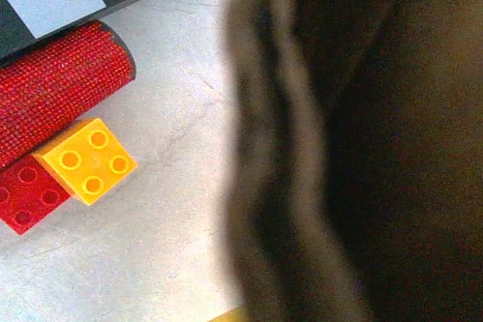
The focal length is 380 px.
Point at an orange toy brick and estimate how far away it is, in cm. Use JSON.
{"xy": [85, 158], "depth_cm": 18.3}
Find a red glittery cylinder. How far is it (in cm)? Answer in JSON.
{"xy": [36, 95], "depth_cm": 18.4}
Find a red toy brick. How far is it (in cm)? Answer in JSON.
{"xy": [23, 193], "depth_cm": 20.0}
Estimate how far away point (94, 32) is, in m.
0.202
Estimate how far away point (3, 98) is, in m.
0.176
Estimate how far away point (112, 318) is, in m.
0.256
